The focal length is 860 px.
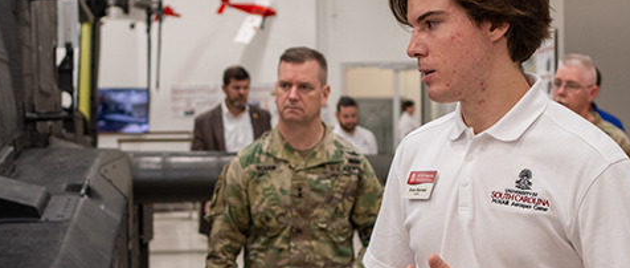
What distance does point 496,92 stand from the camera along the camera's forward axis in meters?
1.60

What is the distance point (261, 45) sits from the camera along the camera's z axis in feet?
46.5

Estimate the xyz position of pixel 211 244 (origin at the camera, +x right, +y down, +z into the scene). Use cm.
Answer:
(-38, 40, 311)

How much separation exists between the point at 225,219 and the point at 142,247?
312 centimetres

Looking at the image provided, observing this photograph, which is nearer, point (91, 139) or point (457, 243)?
point (457, 243)

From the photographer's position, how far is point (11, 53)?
4.00 metres

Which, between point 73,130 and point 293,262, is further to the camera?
point 73,130

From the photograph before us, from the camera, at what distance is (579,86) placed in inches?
159

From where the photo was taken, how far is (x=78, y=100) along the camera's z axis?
22.5ft

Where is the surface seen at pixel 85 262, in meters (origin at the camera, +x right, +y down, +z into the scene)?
(-0.70, 0.39, 2.60)

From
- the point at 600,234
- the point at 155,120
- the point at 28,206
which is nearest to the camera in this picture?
the point at 600,234

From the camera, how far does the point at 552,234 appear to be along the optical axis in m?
1.46

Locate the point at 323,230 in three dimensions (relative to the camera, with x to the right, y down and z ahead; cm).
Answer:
(3, 35, 311)

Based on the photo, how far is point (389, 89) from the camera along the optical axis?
14.0m

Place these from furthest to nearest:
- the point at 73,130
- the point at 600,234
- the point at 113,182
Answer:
the point at 73,130, the point at 113,182, the point at 600,234

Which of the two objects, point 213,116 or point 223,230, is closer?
point 223,230

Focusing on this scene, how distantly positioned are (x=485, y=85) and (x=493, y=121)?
68mm

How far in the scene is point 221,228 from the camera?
311 cm

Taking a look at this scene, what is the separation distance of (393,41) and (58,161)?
10550 millimetres

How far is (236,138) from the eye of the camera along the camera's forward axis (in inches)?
273

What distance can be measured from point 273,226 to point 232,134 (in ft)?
12.8

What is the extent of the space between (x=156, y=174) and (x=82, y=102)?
210 cm

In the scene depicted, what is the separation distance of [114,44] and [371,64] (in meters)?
4.41
